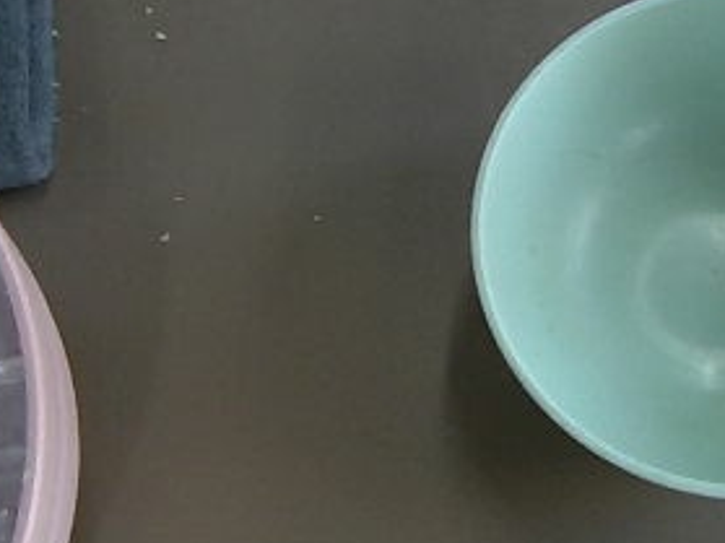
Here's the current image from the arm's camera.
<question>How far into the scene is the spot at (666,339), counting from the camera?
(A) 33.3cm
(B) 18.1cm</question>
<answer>A</answer>
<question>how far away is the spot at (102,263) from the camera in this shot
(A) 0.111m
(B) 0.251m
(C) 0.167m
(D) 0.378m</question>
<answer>D</answer>
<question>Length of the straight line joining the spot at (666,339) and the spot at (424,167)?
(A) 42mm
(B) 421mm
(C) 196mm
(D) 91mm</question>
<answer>D</answer>
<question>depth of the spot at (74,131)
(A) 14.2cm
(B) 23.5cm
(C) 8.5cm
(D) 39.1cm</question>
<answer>D</answer>
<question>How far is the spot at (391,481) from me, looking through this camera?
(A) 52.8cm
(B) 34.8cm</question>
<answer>B</answer>
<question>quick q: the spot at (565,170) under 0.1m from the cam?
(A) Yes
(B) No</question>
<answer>B</answer>
